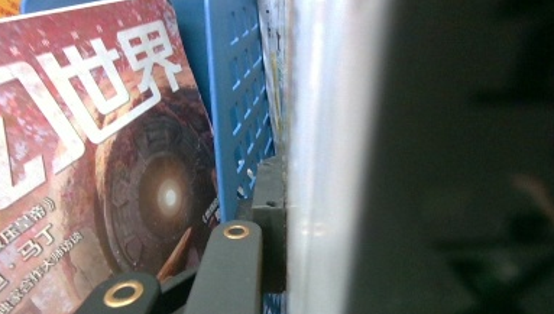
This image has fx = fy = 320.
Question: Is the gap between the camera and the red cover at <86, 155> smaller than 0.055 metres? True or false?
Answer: false

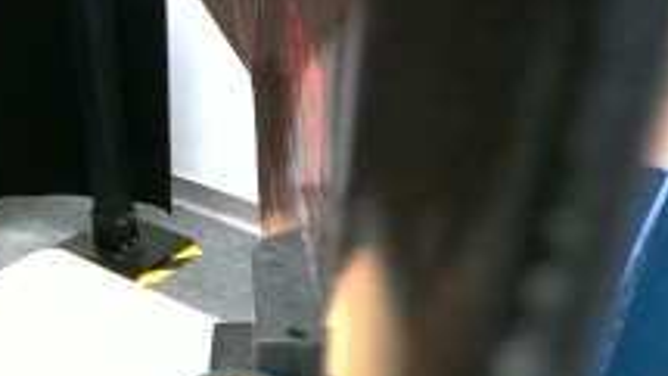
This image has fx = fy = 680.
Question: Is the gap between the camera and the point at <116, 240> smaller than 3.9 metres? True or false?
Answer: true

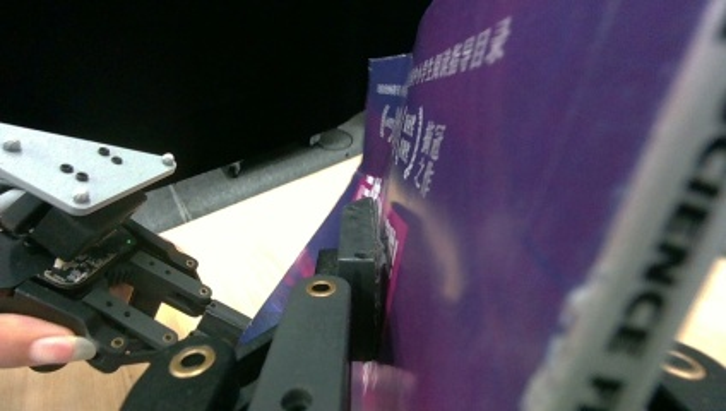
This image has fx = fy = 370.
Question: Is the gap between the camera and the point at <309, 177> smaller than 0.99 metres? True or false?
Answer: true

